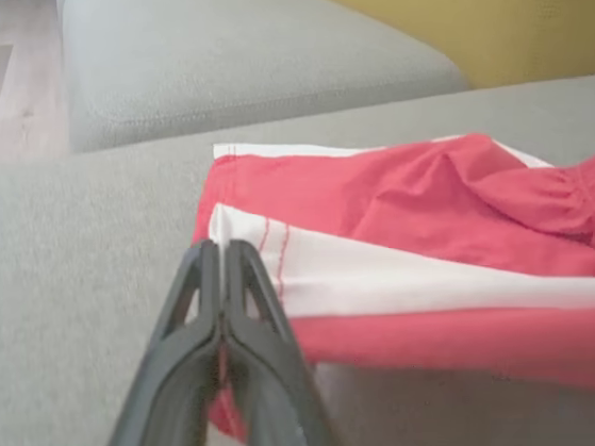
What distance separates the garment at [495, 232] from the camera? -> About 12.1 in.
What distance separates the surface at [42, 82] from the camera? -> About 64.3 in.
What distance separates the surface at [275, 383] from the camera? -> About 2.8 in.
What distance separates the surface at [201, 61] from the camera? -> About 27.8 in.
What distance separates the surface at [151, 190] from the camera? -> About 15.1 in.
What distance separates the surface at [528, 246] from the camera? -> About 11.6 in.
